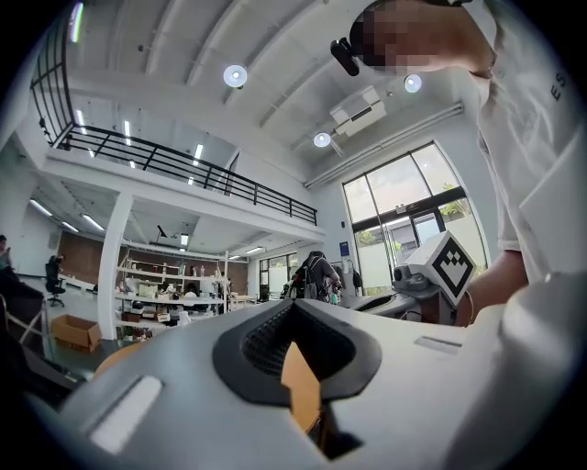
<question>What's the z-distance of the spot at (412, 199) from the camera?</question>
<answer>Depth: 300.6 cm.</answer>
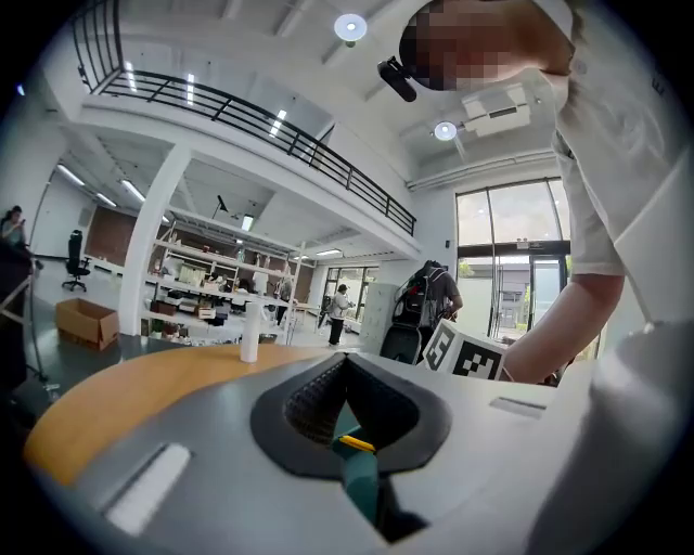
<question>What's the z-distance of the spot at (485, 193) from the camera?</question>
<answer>Depth: 317.9 cm.</answer>
